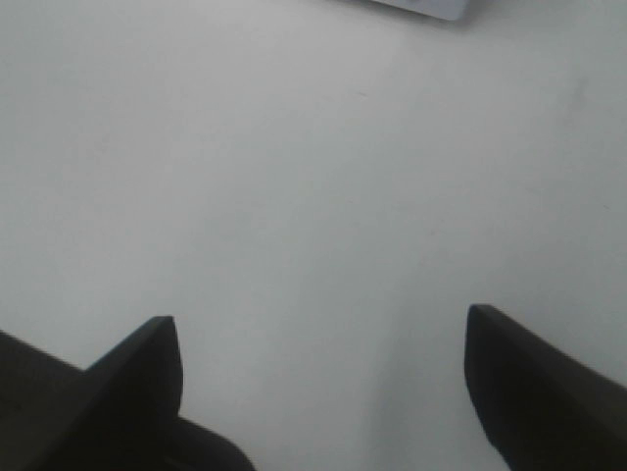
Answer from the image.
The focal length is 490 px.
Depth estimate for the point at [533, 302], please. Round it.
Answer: 31 centimetres
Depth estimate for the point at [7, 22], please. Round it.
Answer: 41 centimetres
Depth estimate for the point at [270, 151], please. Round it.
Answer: 36 centimetres
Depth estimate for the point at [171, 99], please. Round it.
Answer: 38 centimetres
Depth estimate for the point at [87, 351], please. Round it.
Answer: 9 centimetres
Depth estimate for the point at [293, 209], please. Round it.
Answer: 34 centimetres
